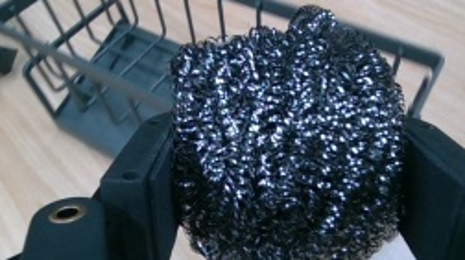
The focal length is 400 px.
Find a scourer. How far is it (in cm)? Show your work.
Location: (288, 106)
Edges: (175, 152), (402, 148)
Apparent size = sqrt((402 - 175)**2 + (152 - 148)**2) = 227 px
Actual size ~ 4.8 cm
Distance = focal length * actual size / apparent size = 400 * 4.8 / 227 = 8.5 cm
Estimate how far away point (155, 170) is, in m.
0.076
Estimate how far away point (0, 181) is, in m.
0.277
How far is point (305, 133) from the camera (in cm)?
8.0
